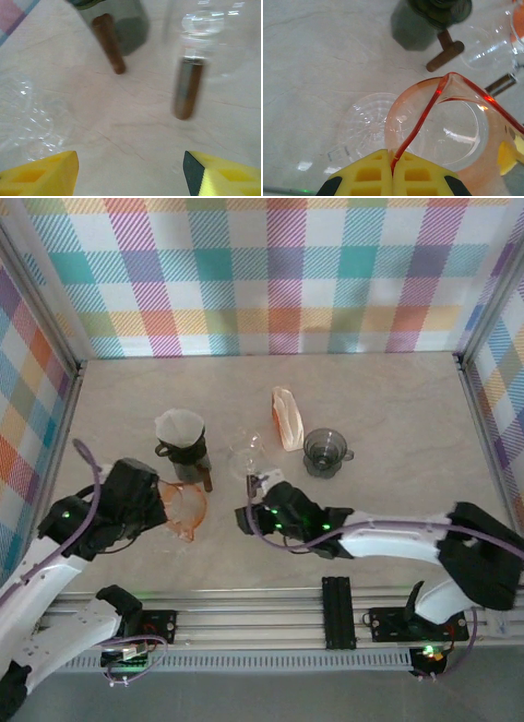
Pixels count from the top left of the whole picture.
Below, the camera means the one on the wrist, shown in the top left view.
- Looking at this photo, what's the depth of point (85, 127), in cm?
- Approximately 22.9 cm.
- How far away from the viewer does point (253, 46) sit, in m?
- Approximately 0.195 m.
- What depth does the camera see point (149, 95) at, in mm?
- Approximately 216 mm.
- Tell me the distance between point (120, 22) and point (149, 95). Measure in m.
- Approximately 0.103 m.
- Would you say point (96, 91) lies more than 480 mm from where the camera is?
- Nope.
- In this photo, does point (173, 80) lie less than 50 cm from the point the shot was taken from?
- Yep.
